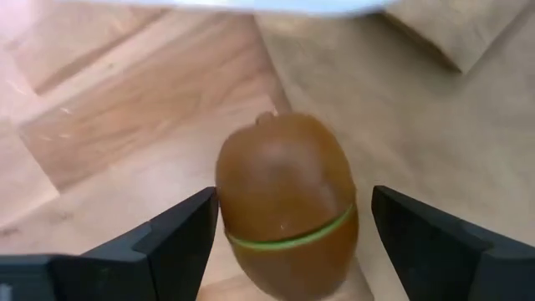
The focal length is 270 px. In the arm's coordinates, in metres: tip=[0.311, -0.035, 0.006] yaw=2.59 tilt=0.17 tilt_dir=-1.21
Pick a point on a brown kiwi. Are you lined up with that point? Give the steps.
Brown kiwi: at (287, 205)
Where the gripper would land: (298, 197)
Offset right in the image ≈ -0.003 m
Offset up in the image ≈ 0.005 m (measured parallel to the ground, though from here the point appears below the landing spot)
Image right, in the arm's axes = (cos(yaw), sin(yaw)) = (cos(2.59), sin(2.59)) = (-0.852, 0.524)
Image up, in the arm's axes = (-sin(yaw), cos(yaw)) = (-0.524, -0.852)
Move = offset right × image right + offset up × image up = -0.003 × (-0.852, 0.524) + 0.005 × (-0.524, -0.852) = (0.000, -0.006) m
New position = tip + move = (0.311, -0.035) + (0.000, -0.006) = (0.311, -0.041) m
Distance to move = √(0.000² + (-0.006)²) = 0.006 m
Lined up (within 0.02 m)? 0.006 < 0.02, so yes
